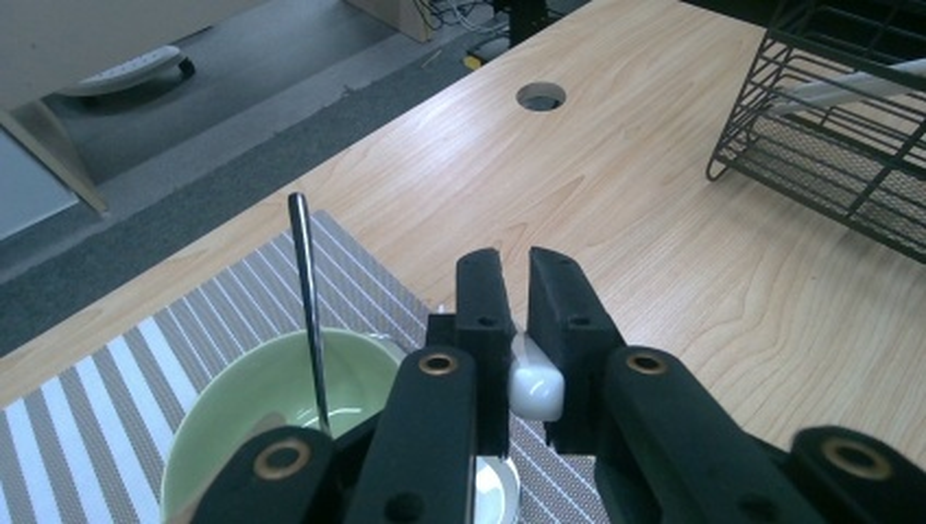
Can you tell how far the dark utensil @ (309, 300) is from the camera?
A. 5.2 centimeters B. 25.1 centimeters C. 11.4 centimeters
B
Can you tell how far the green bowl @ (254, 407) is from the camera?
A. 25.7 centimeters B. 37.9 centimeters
A
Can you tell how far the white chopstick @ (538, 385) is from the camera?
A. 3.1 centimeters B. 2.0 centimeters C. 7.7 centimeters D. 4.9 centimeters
C
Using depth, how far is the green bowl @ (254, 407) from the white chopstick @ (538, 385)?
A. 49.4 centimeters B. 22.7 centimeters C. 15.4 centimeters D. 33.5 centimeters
B
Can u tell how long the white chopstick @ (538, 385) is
1.3 centimeters
